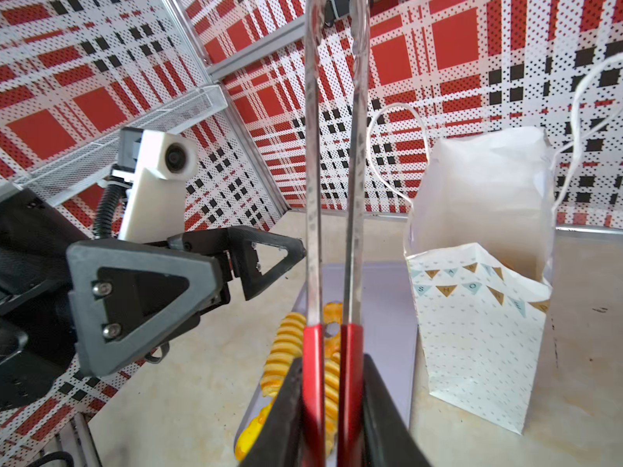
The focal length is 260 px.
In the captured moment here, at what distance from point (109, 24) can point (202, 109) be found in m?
0.235

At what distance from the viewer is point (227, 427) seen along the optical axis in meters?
0.465

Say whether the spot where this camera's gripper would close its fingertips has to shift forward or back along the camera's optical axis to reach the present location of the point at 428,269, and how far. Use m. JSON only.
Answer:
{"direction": "forward", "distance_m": 0.117}

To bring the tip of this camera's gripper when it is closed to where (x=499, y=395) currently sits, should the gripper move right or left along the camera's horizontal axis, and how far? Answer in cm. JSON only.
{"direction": "right", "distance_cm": 19.6}

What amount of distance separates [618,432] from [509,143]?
1.043 ft

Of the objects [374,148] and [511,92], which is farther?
[374,148]

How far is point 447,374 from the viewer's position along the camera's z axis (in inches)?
11.86

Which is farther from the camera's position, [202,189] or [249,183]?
[249,183]

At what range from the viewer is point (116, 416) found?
59.3cm

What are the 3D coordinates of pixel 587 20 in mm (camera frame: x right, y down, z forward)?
(365, -264, 310)

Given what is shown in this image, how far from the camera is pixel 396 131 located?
1.892ft

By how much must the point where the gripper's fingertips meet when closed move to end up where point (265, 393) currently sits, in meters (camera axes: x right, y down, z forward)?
(-0.081, 0.199, 0.351)

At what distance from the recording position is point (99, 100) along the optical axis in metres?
0.618

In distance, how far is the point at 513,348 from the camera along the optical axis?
0.686 ft

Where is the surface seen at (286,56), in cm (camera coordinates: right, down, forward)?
(-5.6, -38.5, 60.5)

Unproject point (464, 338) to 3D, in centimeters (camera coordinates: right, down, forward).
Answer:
(14.7, 9.4, 24.1)

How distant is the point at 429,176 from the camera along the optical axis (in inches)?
11.71

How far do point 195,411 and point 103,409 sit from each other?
0.265m

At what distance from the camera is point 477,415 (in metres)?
0.325

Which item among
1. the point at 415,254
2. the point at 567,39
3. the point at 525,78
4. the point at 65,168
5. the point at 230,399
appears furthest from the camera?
the point at 65,168

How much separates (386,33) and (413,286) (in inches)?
17.60

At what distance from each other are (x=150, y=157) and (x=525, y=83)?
1.734 feet

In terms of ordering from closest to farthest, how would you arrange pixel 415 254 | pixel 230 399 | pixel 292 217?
1. pixel 415 254
2. pixel 230 399
3. pixel 292 217

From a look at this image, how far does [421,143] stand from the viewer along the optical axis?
0.561 meters

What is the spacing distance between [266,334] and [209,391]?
140mm

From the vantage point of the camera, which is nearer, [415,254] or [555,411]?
[415,254]

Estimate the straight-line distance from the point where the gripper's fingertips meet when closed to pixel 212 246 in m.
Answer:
0.168
